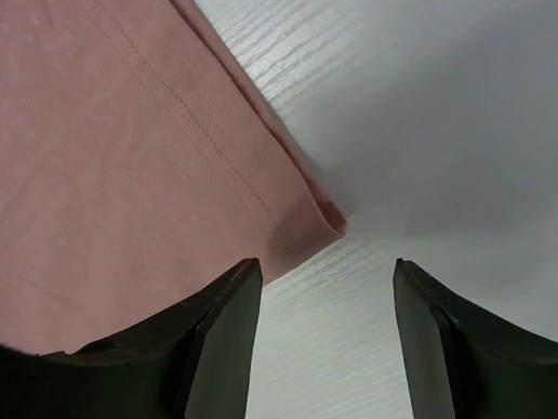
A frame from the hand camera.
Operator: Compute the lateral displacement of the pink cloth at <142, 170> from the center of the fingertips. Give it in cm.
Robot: 7.0 to the left
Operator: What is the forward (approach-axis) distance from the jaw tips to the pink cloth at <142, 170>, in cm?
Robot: 3.5
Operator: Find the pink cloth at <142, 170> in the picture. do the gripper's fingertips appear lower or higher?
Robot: lower
